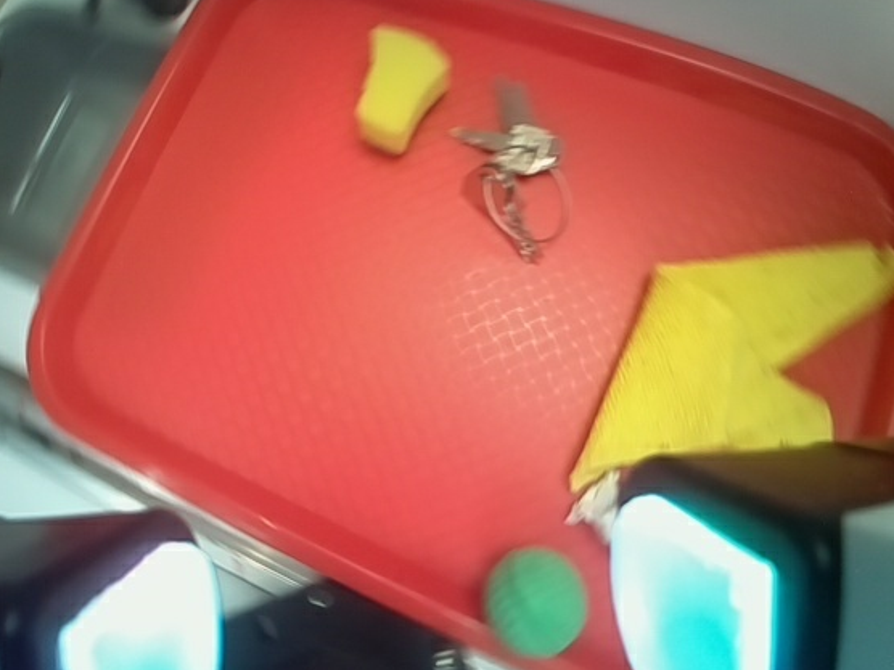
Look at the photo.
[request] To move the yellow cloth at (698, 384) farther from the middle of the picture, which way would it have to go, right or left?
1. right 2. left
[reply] 1.
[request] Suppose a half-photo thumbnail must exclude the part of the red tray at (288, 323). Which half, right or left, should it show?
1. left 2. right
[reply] 2.
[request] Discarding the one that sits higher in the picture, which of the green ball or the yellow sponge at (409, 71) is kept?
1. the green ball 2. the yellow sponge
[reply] 1.
